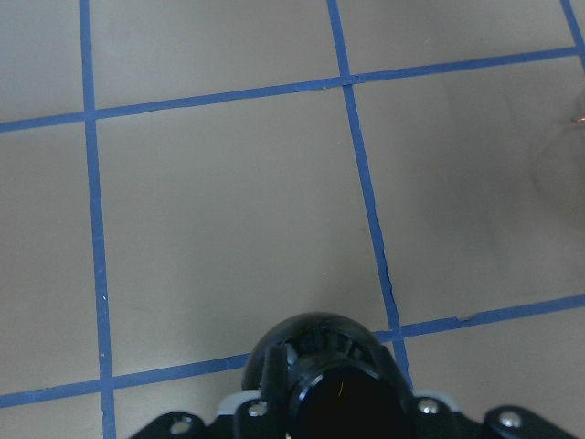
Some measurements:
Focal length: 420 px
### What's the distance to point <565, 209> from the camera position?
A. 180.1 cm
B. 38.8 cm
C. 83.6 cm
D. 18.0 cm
B

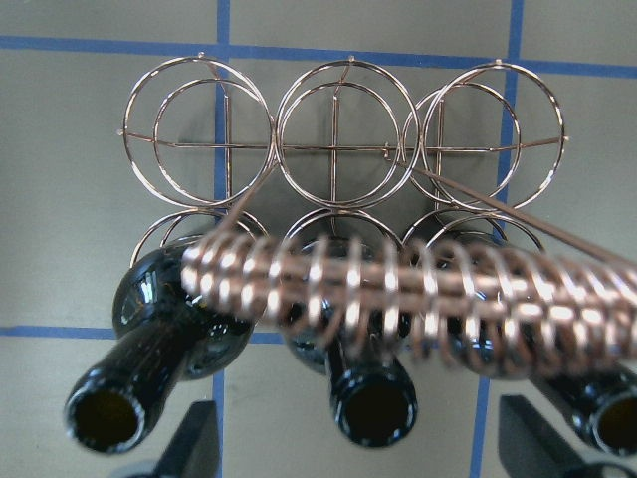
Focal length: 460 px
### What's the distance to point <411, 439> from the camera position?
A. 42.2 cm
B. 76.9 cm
A

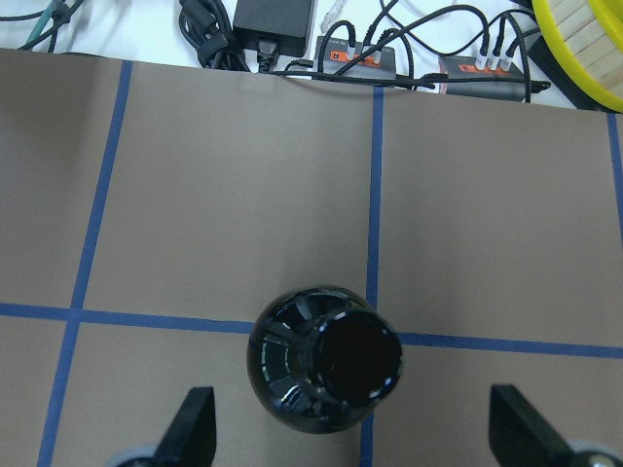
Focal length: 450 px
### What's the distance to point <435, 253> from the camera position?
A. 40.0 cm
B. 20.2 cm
A

